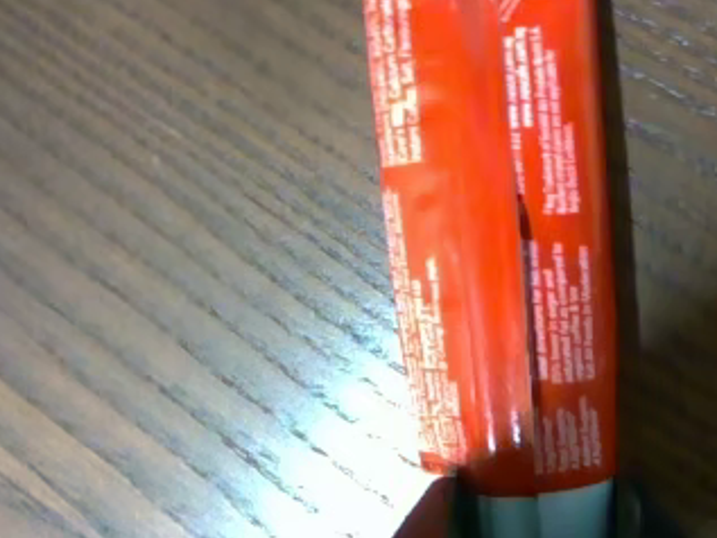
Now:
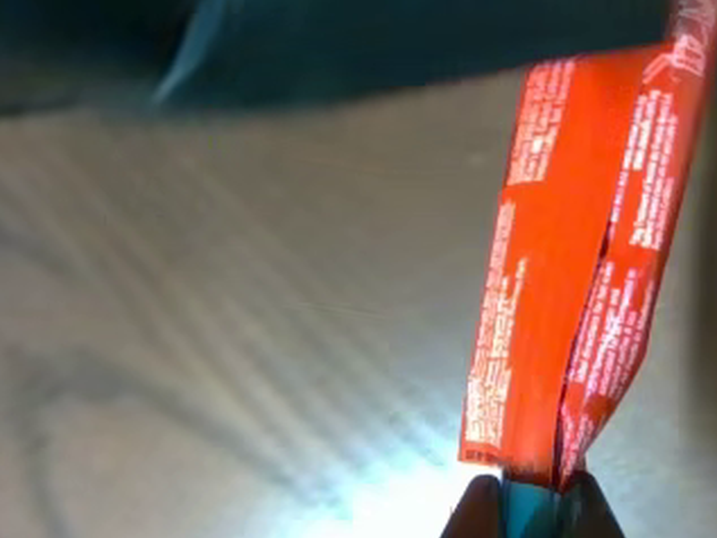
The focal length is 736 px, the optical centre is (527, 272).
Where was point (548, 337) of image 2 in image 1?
moved
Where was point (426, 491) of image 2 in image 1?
[231, 500]
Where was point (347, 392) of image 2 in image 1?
[83, 352]
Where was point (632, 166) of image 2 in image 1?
moved
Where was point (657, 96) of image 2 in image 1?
moved
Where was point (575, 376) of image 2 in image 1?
moved
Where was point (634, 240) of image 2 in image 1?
moved
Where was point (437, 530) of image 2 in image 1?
out of view
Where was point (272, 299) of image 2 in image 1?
out of view
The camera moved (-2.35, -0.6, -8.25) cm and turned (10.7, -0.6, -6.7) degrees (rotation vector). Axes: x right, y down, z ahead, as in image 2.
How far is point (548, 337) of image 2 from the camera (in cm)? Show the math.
Same point in image 1: it moved, so can't triangulate
Depth ~ 9.8 cm
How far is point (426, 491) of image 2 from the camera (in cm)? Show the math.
Same point in image 1: (231, 500)
Lens distortion: small
With the camera's turn undone = (231, 500) rotated by (-10.7, 0.6, 6.7) degrees = (183, 620)
Shift in x = 183 - 426 = -243 px
Pixels from centre = 183 - 527 = -344 px
Depth = (focal length * move right - pixels from centre * move ahead) / shift = (736 * (-2.35) - (-344) * (-8.25)) / (-243) = (-1729.6 - 2838) / (-243) = -4567.6 / (-243) = 18.8 cm
